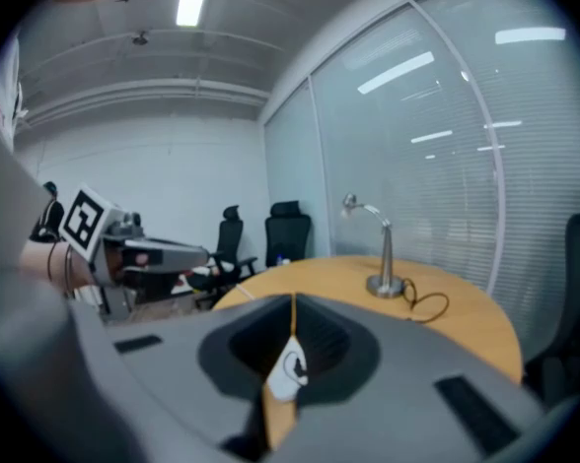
[request] Camera distance of the spot at <164, 227>?
[reply] 5.2 feet
[request] What's the z-distance of the spot at <342, 157> from the camera?
[reply] 3.2 feet
[request] Can you tell how far the spot at <211, 151> is from the camera?
[reply] 5.8 feet
